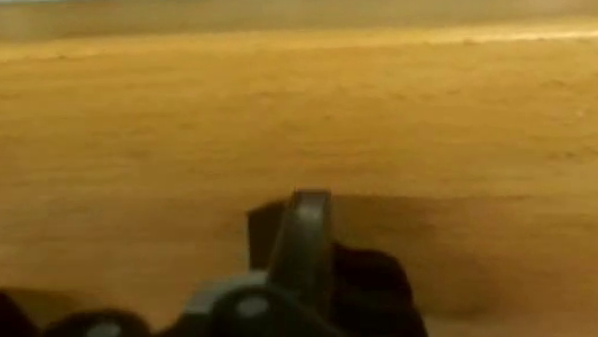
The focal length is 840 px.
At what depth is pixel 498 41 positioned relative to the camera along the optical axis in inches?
7.41

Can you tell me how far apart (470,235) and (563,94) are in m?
0.046

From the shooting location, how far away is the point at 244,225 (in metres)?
0.226

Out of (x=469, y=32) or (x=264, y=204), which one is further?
(x=264, y=204)

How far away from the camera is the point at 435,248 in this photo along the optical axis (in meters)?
0.219

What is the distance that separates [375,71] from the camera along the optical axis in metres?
0.197

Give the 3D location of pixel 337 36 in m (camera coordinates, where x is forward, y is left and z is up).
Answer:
(0.196, -0.009, 0.031)

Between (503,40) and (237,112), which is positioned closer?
(503,40)

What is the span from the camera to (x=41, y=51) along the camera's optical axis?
0.212 m

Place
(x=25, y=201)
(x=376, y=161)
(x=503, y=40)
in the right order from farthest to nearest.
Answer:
(x=25, y=201)
(x=376, y=161)
(x=503, y=40)

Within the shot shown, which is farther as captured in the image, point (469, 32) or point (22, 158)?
point (22, 158)

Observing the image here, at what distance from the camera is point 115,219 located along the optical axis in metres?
0.232

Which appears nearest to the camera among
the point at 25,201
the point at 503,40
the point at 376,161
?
the point at 503,40

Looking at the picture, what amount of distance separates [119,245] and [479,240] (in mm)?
97

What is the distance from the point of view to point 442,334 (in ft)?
0.767

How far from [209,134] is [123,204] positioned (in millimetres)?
33

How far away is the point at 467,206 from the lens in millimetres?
212

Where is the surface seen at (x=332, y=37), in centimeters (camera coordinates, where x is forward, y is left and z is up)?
(19.7, -0.8, 3.1)

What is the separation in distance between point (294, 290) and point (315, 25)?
0.090 meters

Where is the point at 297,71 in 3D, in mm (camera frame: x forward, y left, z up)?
(201, 0, 23)

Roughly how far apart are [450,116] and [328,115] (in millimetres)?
30

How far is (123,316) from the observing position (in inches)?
4.58

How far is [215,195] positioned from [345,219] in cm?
3.4
